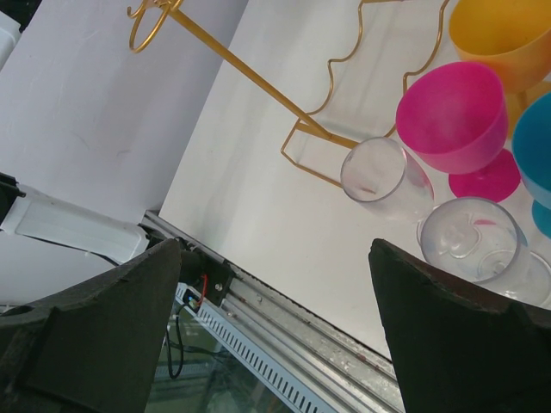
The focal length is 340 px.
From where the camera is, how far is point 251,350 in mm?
538

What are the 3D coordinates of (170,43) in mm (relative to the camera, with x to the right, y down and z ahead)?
(-267, -402, 822)

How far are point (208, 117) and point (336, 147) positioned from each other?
0.403m

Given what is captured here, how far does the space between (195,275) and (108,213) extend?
34.5 centimetres

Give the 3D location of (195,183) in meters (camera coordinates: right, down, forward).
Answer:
(-0.194, -0.053, 0.783)

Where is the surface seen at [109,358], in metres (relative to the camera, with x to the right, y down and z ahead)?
(-0.043, 0.039, 0.085)

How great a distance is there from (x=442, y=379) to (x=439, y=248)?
0.143 meters

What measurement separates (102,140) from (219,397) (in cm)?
99.1

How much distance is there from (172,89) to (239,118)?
24.2 cm

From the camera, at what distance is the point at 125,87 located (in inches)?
30.73

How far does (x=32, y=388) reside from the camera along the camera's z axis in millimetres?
61

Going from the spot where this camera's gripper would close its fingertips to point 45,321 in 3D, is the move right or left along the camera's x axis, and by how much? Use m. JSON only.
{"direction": "left", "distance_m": 0.043}

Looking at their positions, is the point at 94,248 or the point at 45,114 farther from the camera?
the point at 45,114

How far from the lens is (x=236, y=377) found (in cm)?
123.2

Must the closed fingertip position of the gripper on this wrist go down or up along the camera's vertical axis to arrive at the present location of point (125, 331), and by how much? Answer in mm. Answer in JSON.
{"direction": "down", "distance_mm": 18}

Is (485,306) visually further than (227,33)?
No

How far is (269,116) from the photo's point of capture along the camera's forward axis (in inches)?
26.65

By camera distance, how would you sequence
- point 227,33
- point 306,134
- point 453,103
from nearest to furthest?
1. point 453,103
2. point 306,134
3. point 227,33

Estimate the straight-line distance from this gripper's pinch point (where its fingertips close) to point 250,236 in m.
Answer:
0.473

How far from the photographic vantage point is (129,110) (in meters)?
0.799

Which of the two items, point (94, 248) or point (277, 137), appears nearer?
point (94, 248)

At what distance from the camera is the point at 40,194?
17.77 inches

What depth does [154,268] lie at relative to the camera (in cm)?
11.6

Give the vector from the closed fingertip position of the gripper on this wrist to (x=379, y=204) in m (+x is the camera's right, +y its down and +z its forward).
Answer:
(0.077, -0.018, 0.099)

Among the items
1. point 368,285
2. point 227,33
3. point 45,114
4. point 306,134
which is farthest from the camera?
point 227,33

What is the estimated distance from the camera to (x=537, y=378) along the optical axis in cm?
5.7

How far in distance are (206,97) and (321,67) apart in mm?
413
